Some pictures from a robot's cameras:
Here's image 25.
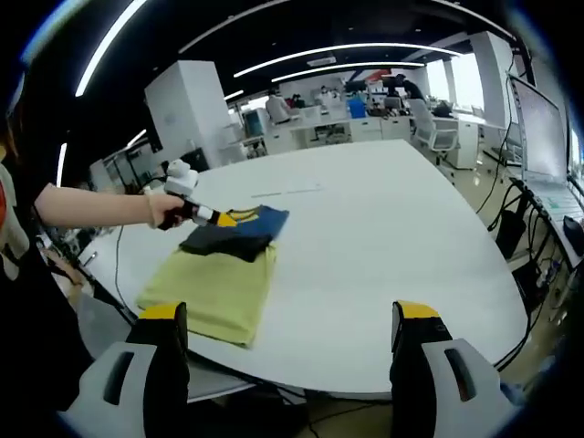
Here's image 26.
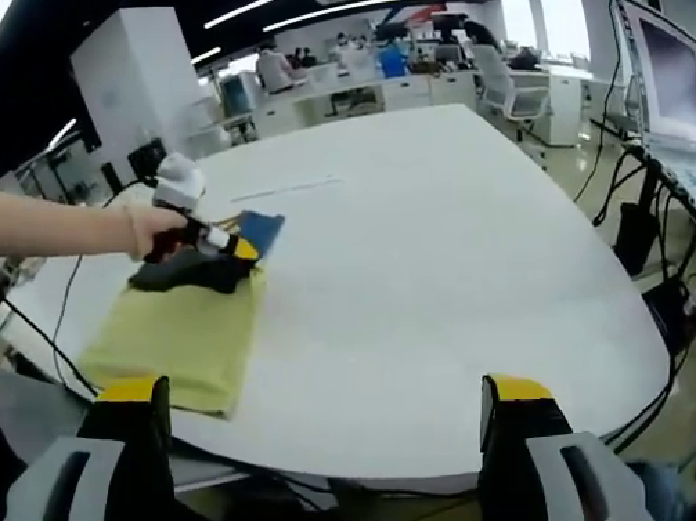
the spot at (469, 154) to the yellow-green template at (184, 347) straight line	684 millimetres
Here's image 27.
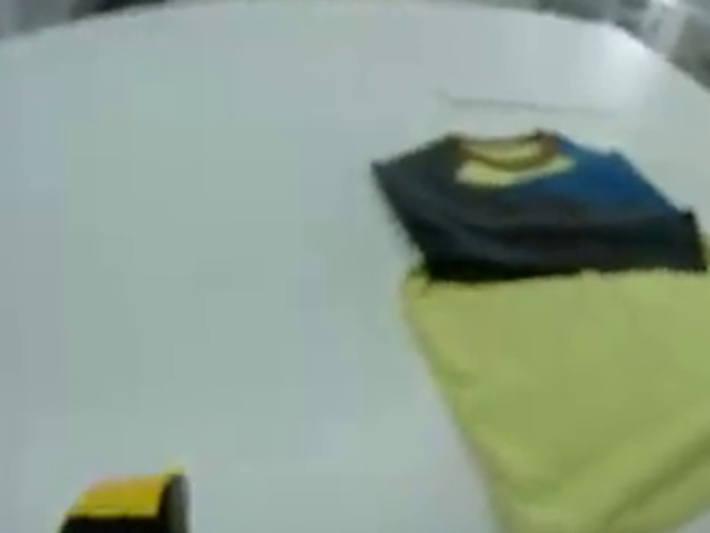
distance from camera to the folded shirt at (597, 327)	329 millimetres
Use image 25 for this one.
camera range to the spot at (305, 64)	4616 millimetres
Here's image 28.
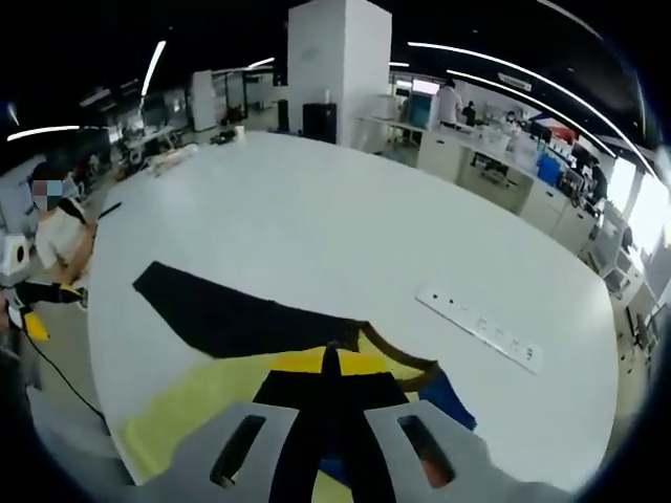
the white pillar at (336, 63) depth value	1866 millimetres
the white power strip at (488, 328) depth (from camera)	297 millimetres
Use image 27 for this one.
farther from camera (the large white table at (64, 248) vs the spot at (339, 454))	The large white table at (64, 248)
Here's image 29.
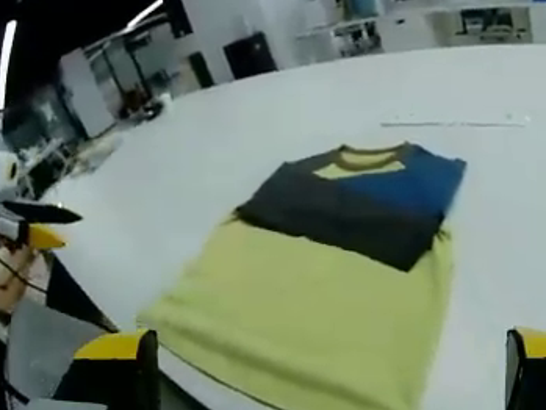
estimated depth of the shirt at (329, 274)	367 millimetres
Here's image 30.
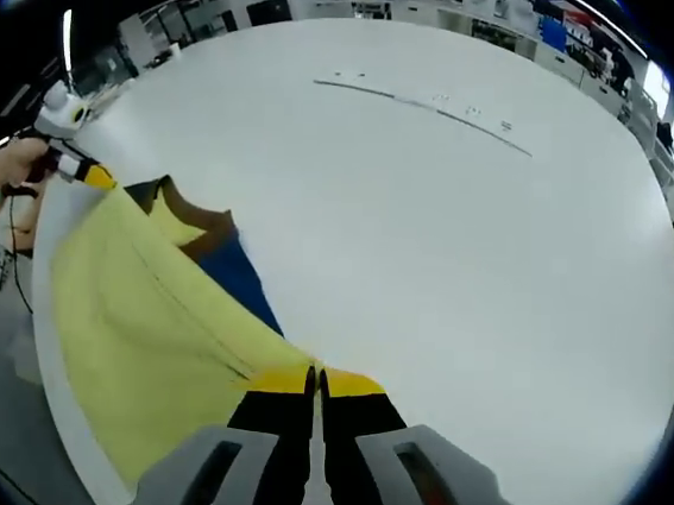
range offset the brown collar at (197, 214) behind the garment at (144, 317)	43 millimetres
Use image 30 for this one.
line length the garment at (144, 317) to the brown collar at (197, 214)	95 millimetres
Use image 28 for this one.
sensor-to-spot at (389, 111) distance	1972 millimetres
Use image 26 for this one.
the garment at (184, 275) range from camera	471 millimetres
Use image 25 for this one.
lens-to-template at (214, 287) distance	380 millimetres
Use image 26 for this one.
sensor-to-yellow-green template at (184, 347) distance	345 millimetres
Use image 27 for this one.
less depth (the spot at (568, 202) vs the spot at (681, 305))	The spot at (681, 305)
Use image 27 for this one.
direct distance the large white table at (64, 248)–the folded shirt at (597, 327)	451 millimetres
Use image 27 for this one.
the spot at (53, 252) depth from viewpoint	372 millimetres
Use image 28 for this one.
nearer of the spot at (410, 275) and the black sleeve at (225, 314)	The black sleeve at (225, 314)
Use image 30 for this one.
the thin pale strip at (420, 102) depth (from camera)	241 millimetres
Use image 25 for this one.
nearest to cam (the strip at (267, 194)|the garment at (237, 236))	The garment
